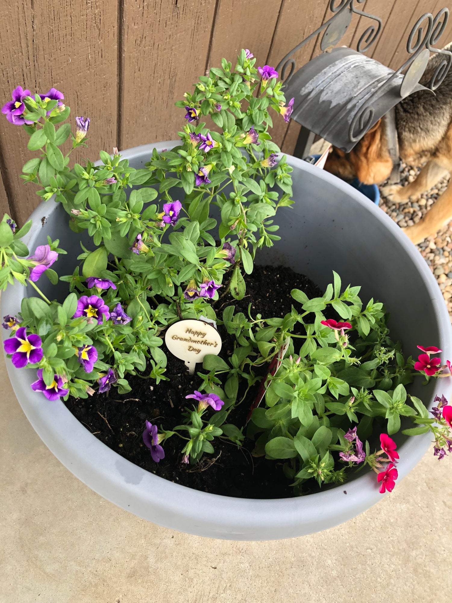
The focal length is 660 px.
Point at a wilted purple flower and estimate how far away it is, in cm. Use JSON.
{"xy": [153, 441], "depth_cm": 65.9}
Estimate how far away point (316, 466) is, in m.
0.644
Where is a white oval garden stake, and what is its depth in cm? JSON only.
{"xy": [192, 341], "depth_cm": 73.1}
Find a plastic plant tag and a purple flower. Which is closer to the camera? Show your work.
Plastic plant tag: pixel (269, 374), depth ≈ 69.0 cm
Purple flower: pixel (23, 348), depth ≈ 54.4 cm
Compare the depths: 54.4 < 69.0
Closer to the camera: purple flower
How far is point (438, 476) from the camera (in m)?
0.951
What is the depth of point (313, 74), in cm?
91.9
